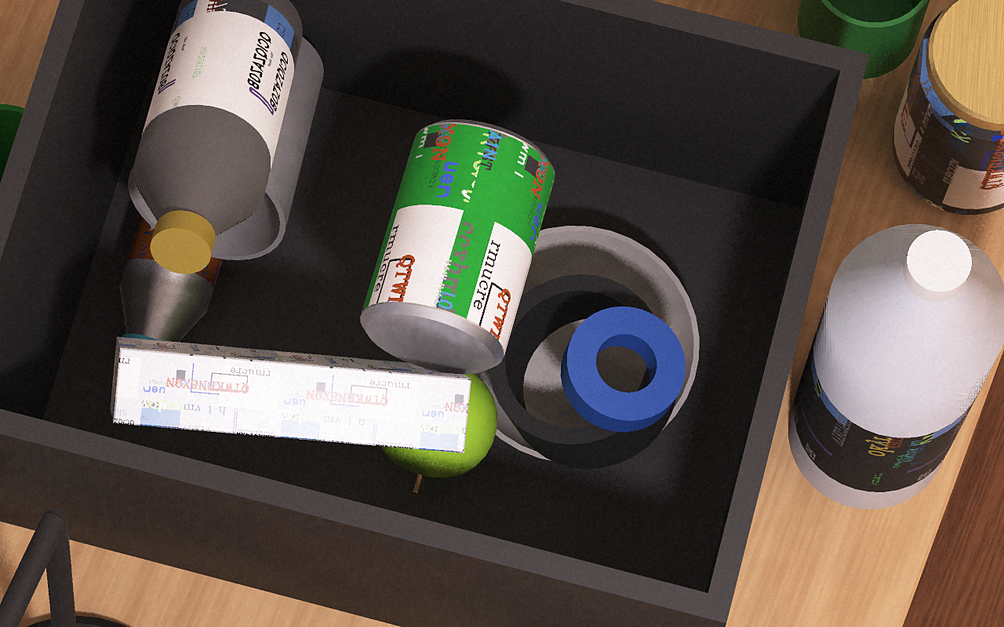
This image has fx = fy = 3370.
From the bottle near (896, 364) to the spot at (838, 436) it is 0.13m.
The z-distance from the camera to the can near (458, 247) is 1.65m.
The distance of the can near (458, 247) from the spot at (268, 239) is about 0.18m.
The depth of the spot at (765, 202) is 1.89m.
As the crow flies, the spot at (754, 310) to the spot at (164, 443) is 0.33m.
